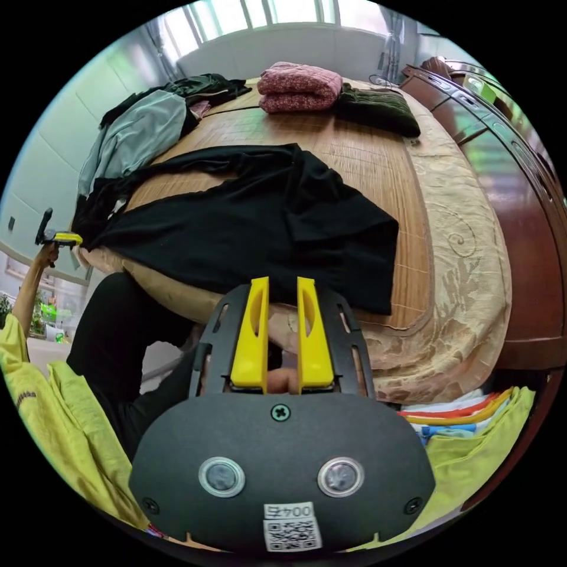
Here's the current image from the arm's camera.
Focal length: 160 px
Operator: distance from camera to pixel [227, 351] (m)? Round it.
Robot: Its depth is about 0.07 metres.
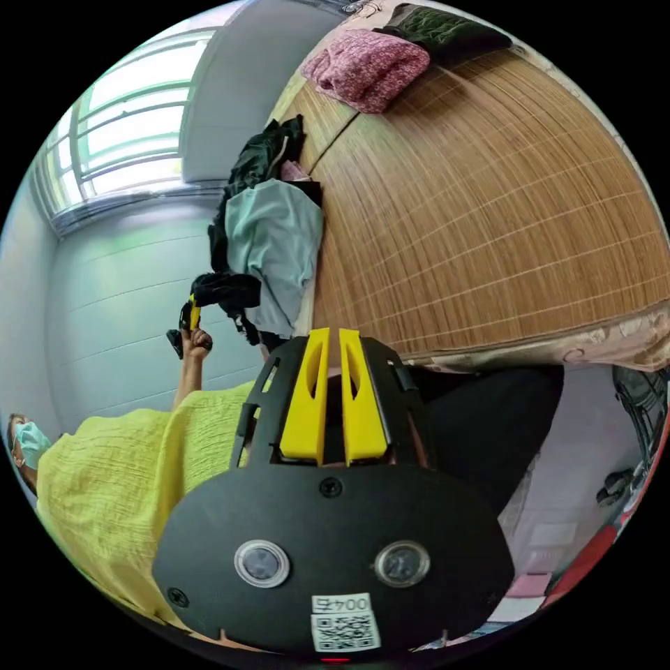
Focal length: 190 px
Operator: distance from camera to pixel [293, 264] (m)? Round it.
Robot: Its depth is about 0.71 metres.
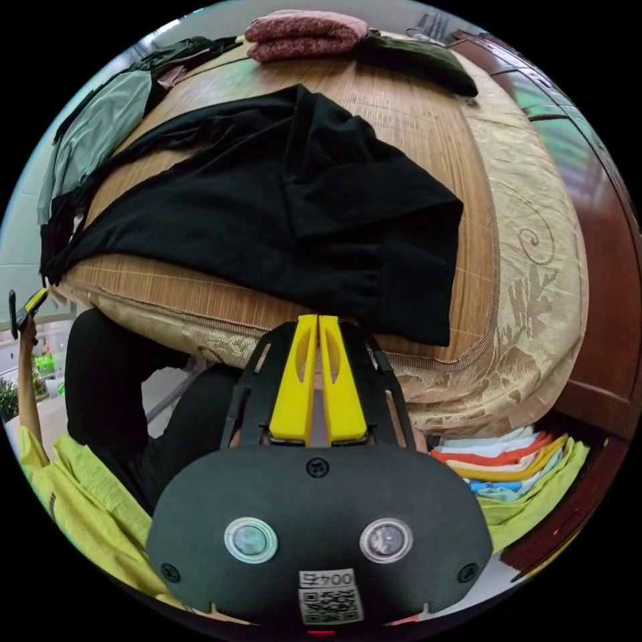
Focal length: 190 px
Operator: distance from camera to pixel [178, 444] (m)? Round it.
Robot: Its depth is about 0.17 metres.
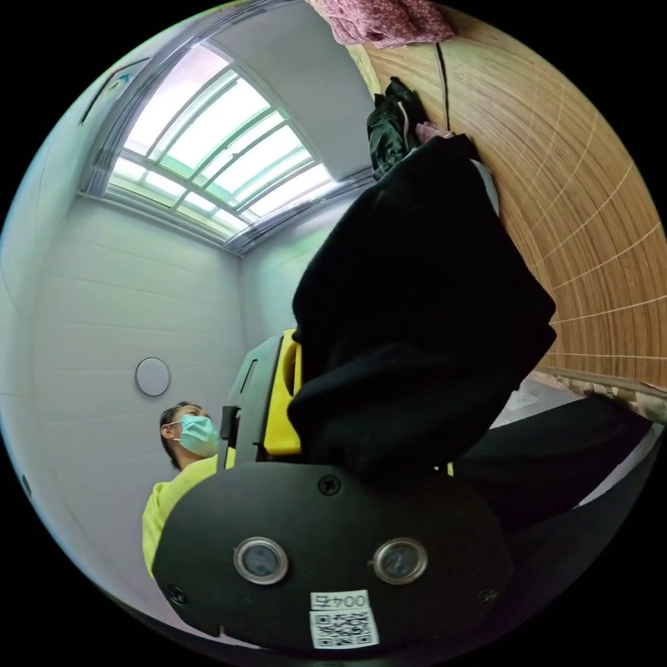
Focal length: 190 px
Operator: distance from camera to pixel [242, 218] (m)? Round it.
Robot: Its depth is about 2.35 metres.
